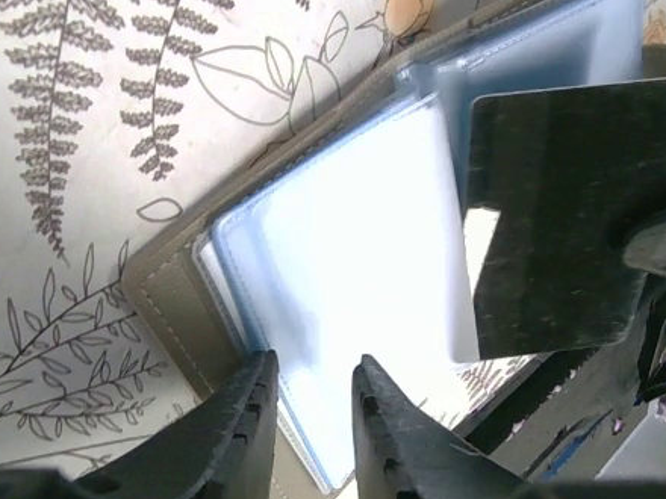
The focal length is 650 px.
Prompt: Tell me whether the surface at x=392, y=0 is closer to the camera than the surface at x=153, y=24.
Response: no

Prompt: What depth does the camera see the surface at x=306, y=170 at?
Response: around 133 millimetres

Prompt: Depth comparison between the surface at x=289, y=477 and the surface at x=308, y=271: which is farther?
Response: the surface at x=289, y=477

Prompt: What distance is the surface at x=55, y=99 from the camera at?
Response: around 101 millimetres

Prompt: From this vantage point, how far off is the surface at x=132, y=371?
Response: around 127 millimetres

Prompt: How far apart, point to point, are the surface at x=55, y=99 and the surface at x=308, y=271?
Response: around 63 millimetres

